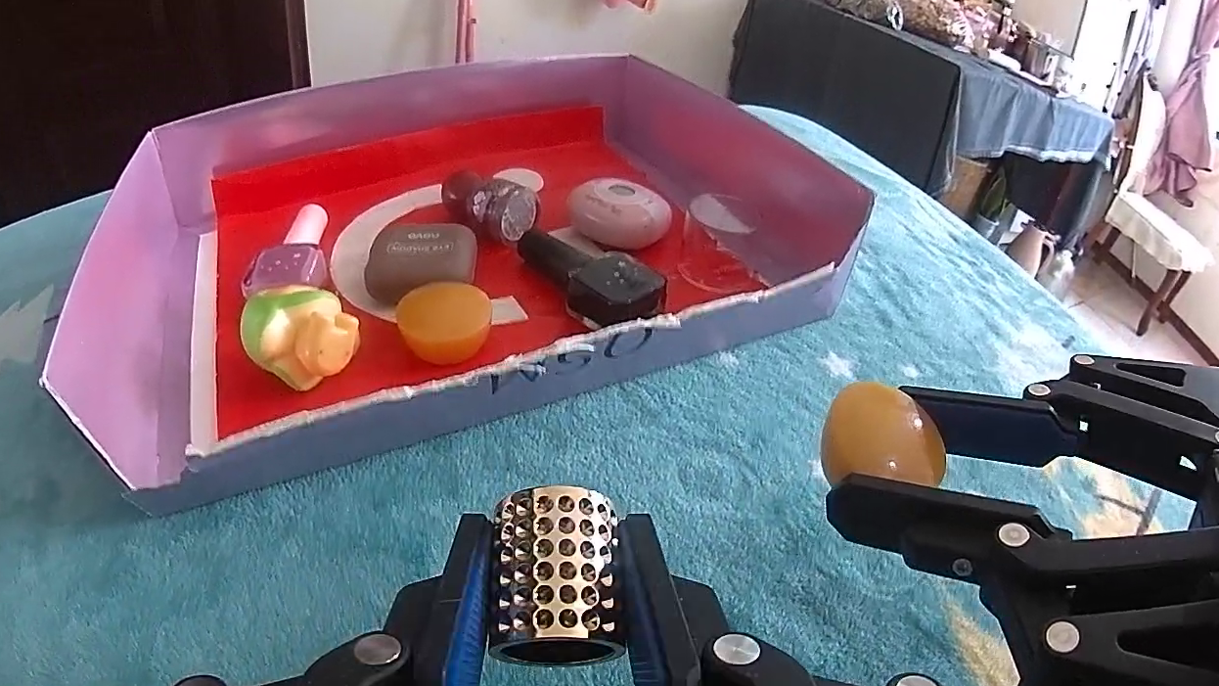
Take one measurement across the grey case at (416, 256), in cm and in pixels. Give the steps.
True size ≈ 5.3 cm
Edges: (364, 272), (476, 239)
Size in pixels = sqrt((476 - 364)^2 + (272 - 239)^2) = 117 px
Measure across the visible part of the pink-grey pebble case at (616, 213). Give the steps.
True size ≈ 5.3 cm
Edges: (567, 197), (668, 231)
Size in pixels = sqrt((668 - 567)^2 + (231 - 197)^2) = 107 px
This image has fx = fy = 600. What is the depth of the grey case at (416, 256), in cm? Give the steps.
Depth = focal length * true size / size in pixels = 600 * 5.3 / 117 = 27.2 cm
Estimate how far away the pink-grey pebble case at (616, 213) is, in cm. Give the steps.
Depth = focal length * true size / size in pixels = 600 * 5.3 / 107 = 29.7 cm
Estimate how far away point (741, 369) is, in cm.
24.1
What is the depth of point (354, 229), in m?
0.30
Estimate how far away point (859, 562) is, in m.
0.18
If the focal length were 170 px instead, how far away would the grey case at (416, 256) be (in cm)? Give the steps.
Depth = focal length * true size / size in pixels = 170 * 5.3 / 117 = 7.7 cm
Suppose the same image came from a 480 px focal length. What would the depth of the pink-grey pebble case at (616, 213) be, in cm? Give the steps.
Depth = focal length * true size / size in pixels = 480 * 5.3 / 107 = 23.8 cm
